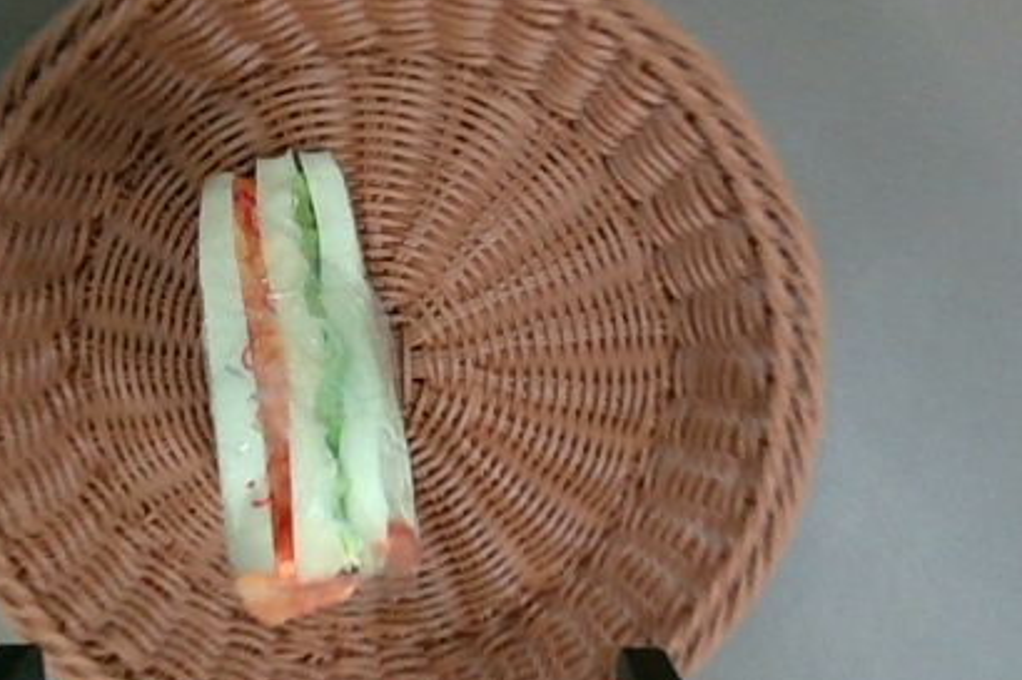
### Real-world size check: the sandwich or the basket at (654, 237), which is smaller?
the sandwich

### Seen from the wrist camera, is moving the sandwich toward the basket at (654, 237) a move to the right or to the left?
right

### Direction in the image for moving the basket at (654, 237) to the sandwich? Answer up or down.
down

